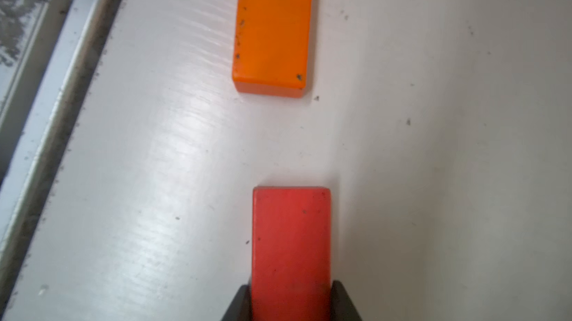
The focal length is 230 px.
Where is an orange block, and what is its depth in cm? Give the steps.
Location: (274, 27)
Opposite edges: (235, 25), (310, 30)
Apparent size = sqrt((310 - 235)^2 + (30 - 25)^2) = 75 px
Actual size: about 2.9 cm
Distance = focal length * actual size / apparent size = 230 * 2.9 / 75 = 8.9 cm
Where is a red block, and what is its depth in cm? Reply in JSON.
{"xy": [291, 249], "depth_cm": 8.5}
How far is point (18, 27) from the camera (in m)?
0.092
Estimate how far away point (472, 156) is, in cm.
11.0
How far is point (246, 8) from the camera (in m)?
0.089
